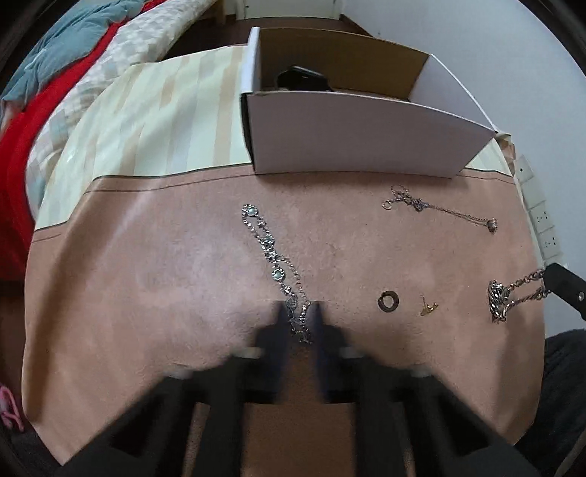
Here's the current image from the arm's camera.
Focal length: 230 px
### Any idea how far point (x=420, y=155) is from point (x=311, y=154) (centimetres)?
Close to 8.3 cm.

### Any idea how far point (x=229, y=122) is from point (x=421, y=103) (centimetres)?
Close to 19.8 cm.

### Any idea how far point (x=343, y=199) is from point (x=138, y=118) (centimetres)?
Close to 21.7 cm.

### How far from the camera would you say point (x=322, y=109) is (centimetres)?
Looks like 10.6 cm.

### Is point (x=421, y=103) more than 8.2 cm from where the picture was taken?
Yes.

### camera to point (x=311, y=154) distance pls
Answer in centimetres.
That's 14.3 cm.

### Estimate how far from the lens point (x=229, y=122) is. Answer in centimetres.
It's roughly 17.6 cm from the lens.

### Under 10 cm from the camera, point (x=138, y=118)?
No.

